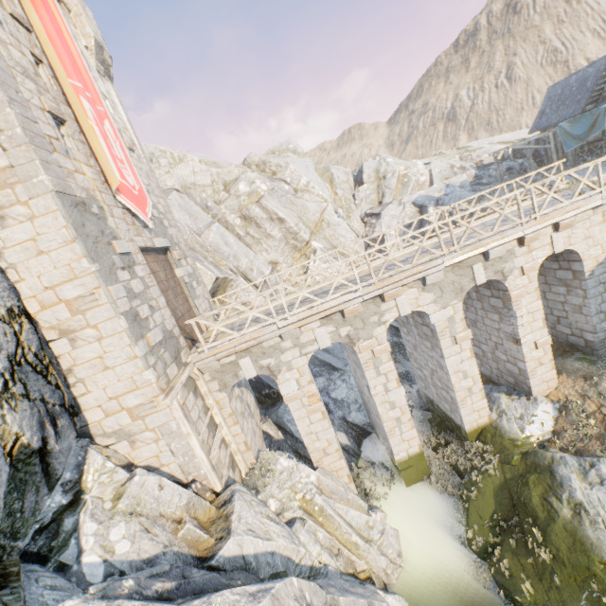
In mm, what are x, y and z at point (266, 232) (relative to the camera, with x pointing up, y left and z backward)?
(5875, 3036, -25234)

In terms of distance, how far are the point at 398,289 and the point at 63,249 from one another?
9342 mm

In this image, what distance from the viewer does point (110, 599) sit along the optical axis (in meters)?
4.17

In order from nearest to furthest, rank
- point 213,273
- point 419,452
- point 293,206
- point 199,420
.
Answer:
point 199,420 < point 419,452 < point 213,273 < point 293,206

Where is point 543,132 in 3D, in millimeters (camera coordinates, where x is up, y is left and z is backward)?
(13767, -19411, -24406)

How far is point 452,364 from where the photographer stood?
11281mm

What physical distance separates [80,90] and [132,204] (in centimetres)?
359

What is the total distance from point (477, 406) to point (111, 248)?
13655 millimetres

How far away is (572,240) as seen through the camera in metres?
11.0

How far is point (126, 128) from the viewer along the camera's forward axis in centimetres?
1348

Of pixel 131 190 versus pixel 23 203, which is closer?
pixel 23 203

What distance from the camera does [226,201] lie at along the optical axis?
2516cm

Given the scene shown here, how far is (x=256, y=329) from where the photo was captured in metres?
10.6

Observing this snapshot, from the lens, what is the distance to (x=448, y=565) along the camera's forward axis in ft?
30.6

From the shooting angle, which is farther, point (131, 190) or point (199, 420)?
point (131, 190)

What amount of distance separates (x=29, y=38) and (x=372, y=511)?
18079 mm

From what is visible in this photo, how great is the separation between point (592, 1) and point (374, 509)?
108 m

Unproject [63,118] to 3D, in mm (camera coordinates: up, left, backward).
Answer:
(4957, 6436, -8156)

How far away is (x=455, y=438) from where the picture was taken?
12844mm

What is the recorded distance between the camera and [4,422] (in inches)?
184

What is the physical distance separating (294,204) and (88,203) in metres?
20.8

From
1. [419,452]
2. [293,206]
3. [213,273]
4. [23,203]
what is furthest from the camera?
[293,206]

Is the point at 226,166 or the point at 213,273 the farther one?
the point at 226,166
